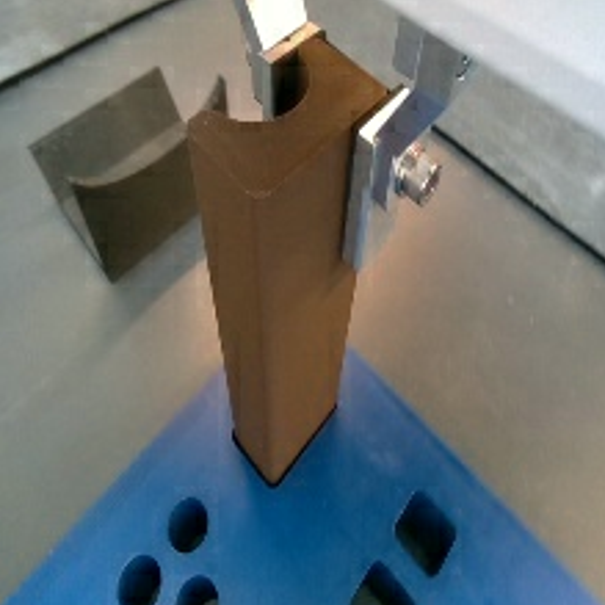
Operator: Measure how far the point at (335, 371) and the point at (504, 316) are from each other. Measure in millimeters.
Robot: 175
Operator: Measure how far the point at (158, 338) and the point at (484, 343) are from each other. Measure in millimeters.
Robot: 226
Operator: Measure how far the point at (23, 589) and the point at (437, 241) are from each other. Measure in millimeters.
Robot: 305
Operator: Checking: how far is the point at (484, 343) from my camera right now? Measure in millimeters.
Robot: 302
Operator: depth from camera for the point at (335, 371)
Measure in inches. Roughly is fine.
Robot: 8
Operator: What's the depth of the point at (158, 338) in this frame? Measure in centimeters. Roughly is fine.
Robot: 30
